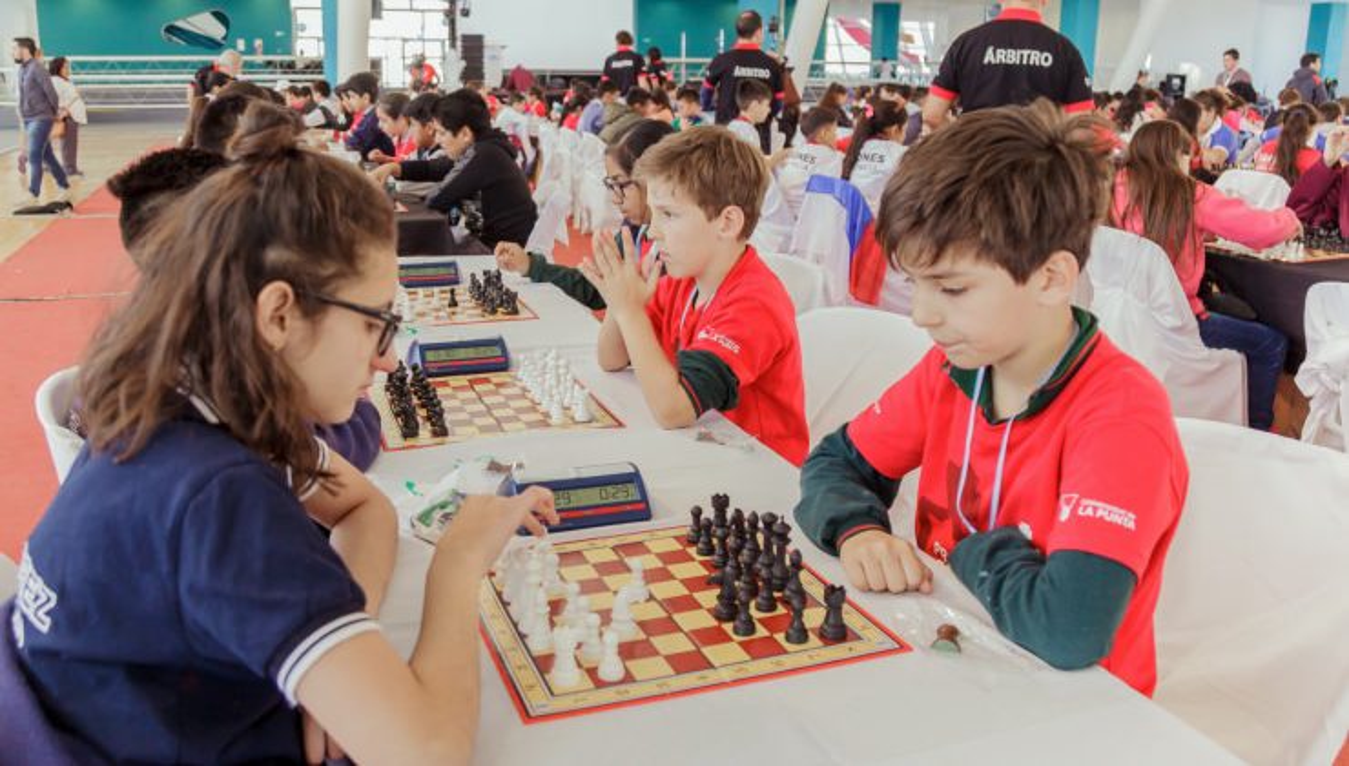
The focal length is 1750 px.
the wooden chess board @ column 668, row 630 z distance from camera = 1.59 metres
larger camera distance the boy in red shirt @ column 1010, row 405 or point column 347, row 327 = The boy in red shirt @ column 1010, row 405
distant one of the eyeglasses @ column 372, row 314, point column 770, row 584 = Point column 770, row 584
d(the boy in red shirt @ column 1010, row 405, the wooden chess board @ column 668, row 630) = 0.47 metres
range to point column 983, row 473 = 1.84 metres
point column 1010, row 626 depth from viewpoint = 1.58 metres
measured distance the eyeglasses @ column 372, row 314 to point column 1010, row 626 = 0.63 metres
